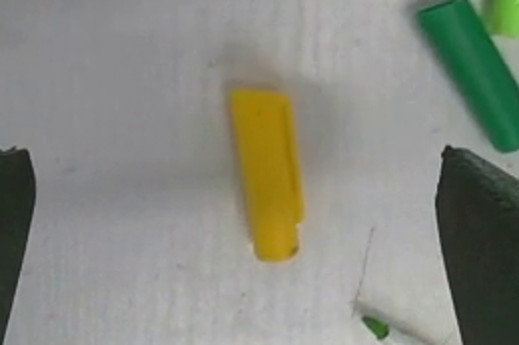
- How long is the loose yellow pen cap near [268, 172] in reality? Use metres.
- 0.042 metres
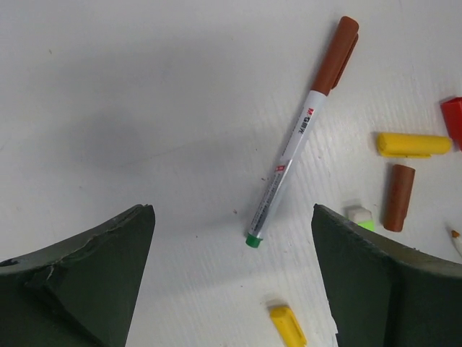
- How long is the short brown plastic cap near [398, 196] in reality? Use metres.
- 0.041 metres
